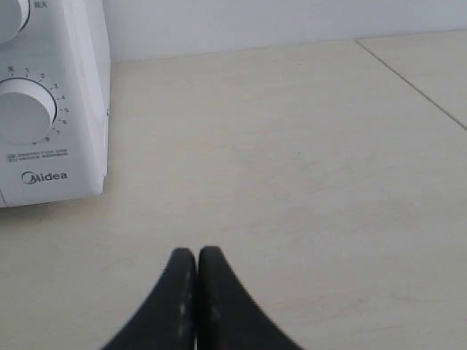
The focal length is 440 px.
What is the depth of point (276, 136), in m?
0.481
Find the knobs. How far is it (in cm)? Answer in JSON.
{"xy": [22, 111], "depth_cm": 30.9}
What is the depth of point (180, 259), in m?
0.107
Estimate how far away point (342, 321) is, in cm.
29.3
